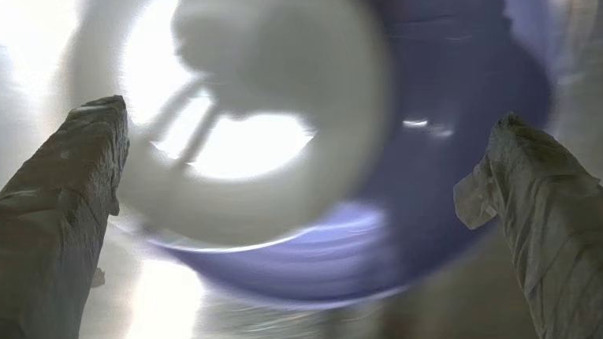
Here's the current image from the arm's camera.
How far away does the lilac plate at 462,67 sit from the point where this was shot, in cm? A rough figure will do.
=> about 23 cm
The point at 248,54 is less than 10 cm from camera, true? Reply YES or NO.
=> NO
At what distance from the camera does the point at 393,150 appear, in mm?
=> about 239 mm
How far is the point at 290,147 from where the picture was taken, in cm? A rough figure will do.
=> about 24 cm
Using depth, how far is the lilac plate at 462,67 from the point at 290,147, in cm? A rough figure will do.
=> about 8 cm
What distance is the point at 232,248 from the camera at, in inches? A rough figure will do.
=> about 10 in
